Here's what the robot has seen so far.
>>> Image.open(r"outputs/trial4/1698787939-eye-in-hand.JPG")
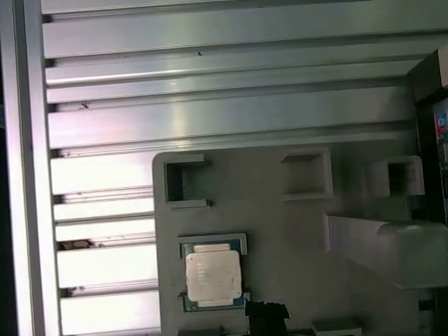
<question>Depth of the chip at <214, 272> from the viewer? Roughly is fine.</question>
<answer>270 mm.</answer>
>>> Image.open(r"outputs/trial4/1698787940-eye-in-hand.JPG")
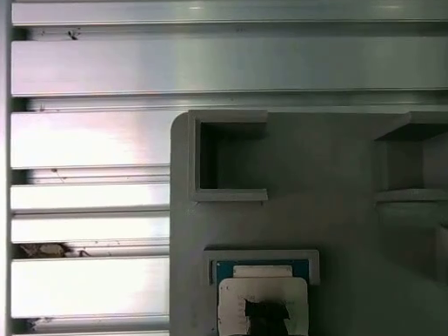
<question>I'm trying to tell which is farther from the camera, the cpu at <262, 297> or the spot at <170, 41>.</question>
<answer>The spot at <170, 41>.</answer>
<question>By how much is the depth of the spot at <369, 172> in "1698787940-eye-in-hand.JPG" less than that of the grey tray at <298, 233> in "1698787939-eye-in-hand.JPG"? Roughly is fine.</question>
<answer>106 mm.</answer>
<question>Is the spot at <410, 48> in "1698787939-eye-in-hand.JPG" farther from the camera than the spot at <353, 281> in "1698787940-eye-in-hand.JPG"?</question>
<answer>Yes.</answer>
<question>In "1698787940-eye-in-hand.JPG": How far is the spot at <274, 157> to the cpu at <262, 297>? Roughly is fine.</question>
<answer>70 mm.</answer>
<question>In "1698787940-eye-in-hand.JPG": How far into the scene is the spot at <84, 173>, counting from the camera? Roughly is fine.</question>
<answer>193 mm.</answer>
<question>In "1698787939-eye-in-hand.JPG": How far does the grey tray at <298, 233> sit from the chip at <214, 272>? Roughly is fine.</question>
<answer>77 mm.</answer>
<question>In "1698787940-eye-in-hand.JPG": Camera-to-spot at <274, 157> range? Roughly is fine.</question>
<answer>181 mm.</answer>
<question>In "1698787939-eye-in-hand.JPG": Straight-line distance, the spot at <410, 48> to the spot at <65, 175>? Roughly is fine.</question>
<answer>323 mm.</answer>
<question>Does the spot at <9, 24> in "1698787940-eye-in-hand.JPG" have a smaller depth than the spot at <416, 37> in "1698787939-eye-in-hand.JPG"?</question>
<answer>Yes.</answer>
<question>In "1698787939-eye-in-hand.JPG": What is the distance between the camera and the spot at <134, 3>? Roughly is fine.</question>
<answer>315 mm.</answer>
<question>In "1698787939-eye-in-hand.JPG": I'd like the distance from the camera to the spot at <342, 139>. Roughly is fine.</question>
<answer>298 mm.</answer>
